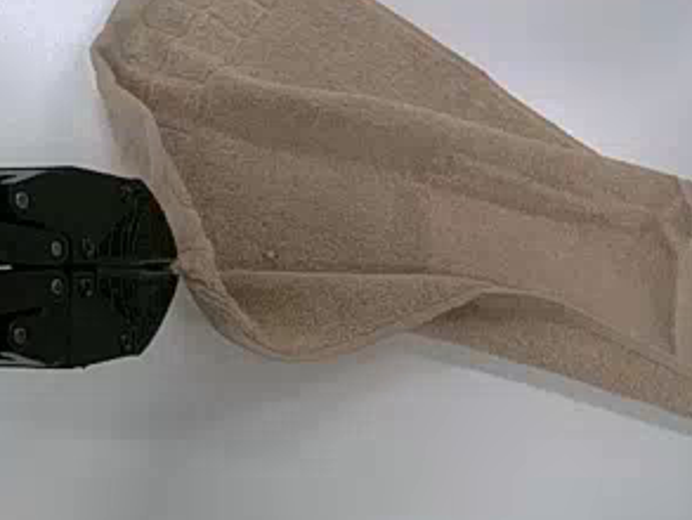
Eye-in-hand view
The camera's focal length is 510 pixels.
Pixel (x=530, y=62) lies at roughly 40.3 cm from the camera.
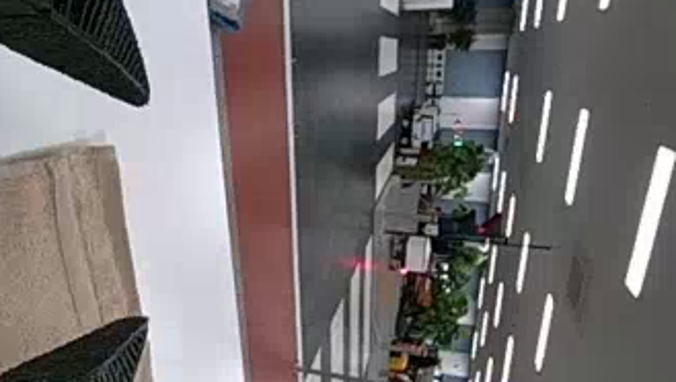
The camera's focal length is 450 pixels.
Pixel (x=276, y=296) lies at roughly 301.5 cm from the camera.
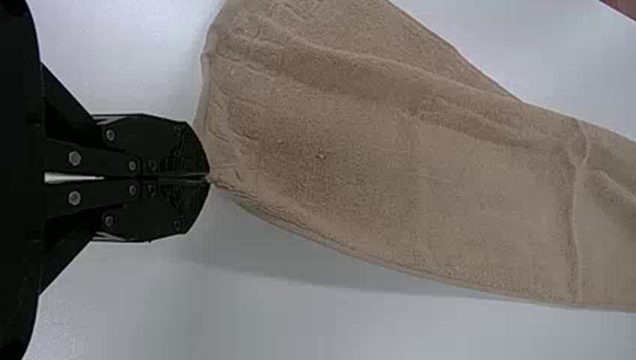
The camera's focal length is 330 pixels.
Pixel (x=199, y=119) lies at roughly 24.8 cm from the camera.
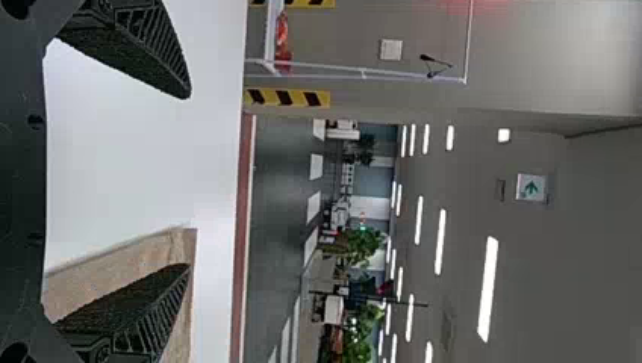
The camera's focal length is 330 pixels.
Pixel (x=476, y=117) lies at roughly 229.4 cm from the camera.
